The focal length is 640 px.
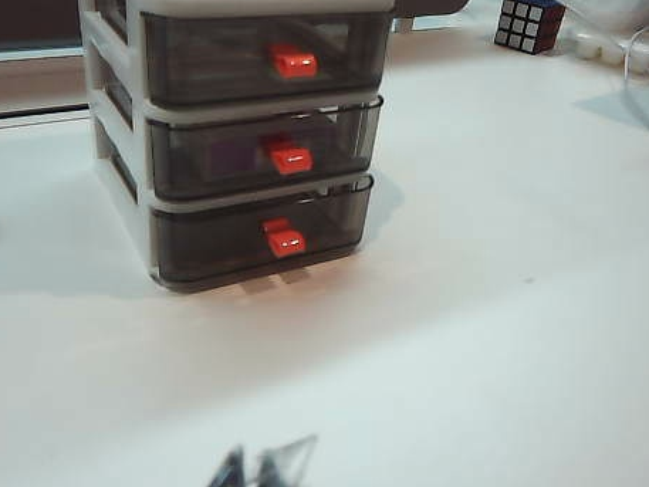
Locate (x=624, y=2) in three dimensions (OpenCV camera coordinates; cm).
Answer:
(36.4, -29.4, 78.2)

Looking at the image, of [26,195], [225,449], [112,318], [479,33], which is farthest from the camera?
[479,33]

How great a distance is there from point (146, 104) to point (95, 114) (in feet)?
0.440

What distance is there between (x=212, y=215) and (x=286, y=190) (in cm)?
4.1

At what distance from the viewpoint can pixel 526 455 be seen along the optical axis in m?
0.285

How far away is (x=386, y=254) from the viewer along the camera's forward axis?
0.402m

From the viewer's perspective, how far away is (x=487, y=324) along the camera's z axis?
14.03 inches

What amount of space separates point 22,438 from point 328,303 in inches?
6.38

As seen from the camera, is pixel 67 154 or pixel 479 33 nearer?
pixel 67 154

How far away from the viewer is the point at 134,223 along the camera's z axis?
381 millimetres

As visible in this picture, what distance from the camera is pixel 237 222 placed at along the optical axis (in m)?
0.338

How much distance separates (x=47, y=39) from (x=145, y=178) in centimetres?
37.4

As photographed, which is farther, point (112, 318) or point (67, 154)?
point (67, 154)

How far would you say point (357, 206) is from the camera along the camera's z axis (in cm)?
37.1

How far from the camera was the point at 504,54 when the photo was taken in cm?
80.7

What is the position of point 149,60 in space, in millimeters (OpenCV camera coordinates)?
(-77, -81, 282)

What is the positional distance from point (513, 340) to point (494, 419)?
6.1 cm

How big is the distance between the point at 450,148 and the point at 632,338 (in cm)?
23.7

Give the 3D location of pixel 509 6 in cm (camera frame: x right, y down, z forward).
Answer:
(23.7, -30.4, 82.2)

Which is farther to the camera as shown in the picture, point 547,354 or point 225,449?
point 547,354

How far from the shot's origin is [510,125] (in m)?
0.606

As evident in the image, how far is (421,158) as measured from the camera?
0.524 m

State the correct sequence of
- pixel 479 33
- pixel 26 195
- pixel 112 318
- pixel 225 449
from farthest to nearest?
pixel 479 33 > pixel 26 195 > pixel 112 318 > pixel 225 449
